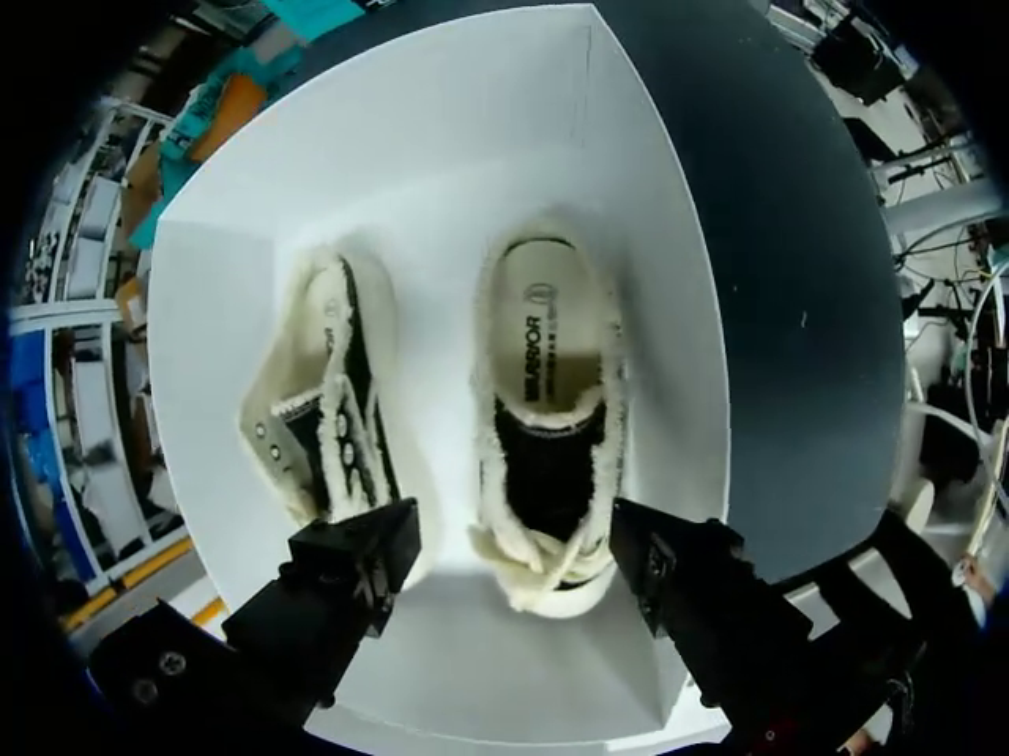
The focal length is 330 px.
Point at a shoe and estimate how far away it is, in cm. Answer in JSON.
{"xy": [547, 378], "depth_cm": 19.7}
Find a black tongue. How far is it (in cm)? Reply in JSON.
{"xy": [547, 460], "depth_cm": 15.1}
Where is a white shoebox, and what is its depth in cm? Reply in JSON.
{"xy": [470, 126], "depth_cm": 16.0}
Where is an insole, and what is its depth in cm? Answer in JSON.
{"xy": [544, 311], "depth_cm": 19.1}
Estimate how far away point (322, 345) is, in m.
0.219
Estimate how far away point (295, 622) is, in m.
0.041
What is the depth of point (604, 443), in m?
0.126
